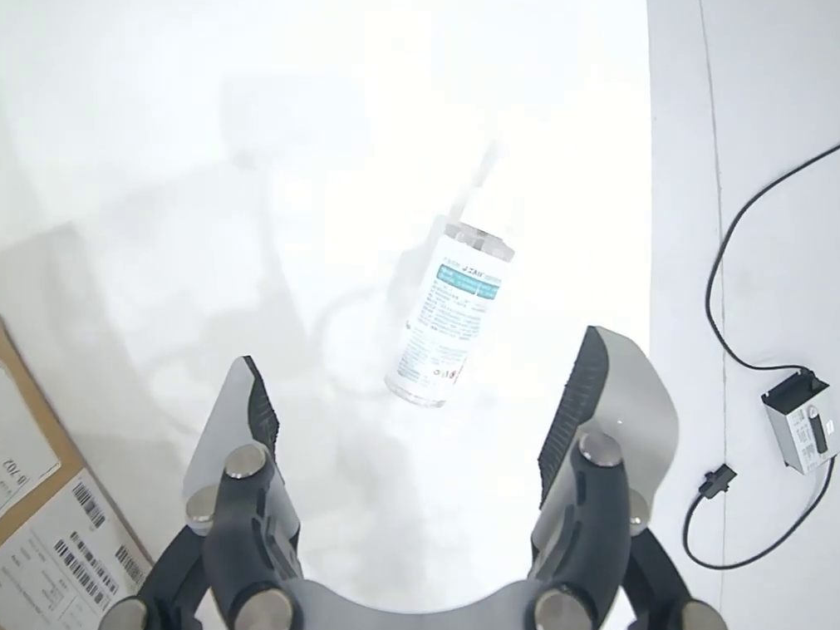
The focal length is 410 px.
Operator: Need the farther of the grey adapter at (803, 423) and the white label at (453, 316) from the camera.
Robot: grey adapter
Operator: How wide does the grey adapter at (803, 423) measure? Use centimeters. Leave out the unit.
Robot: 15.0
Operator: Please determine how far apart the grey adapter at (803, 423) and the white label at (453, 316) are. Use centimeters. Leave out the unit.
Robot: 120.3
